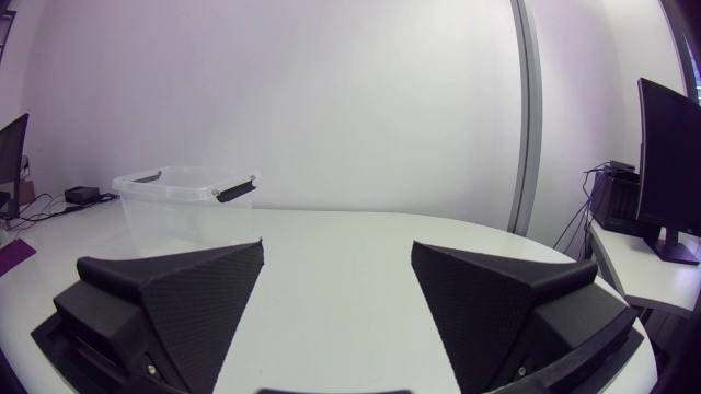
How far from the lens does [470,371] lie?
0.053 m

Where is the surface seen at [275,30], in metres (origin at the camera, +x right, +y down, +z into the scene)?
(-0.213, -0.507, 0.685)

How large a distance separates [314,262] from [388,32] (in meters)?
0.719

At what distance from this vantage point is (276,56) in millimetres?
709

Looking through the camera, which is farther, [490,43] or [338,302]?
[490,43]

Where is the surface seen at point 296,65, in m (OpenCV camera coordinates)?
(-0.140, -0.379, 0.719)

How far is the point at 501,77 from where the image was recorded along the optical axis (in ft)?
2.379

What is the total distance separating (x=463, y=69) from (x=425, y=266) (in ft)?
2.838

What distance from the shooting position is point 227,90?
0.729m

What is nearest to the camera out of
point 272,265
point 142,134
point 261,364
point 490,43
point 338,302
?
point 261,364

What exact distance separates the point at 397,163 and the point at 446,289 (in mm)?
743

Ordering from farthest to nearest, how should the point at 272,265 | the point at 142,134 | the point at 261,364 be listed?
the point at 142,134, the point at 272,265, the point at 261,364

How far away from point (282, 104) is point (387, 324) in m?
0.680

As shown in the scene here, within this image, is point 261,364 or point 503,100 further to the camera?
point 503,100

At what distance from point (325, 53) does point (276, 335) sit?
75.3cm

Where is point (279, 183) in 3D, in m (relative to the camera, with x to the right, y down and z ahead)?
(-0.199, -0.003, 0.802)

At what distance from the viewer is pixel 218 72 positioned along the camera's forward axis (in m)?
0.713

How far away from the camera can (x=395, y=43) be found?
70.7 cm

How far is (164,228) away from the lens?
0.338 meters

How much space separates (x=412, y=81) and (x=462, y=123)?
225 mm

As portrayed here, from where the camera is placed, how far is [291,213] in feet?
2.476

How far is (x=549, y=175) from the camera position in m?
0.780

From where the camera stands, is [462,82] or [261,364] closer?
[261,364]
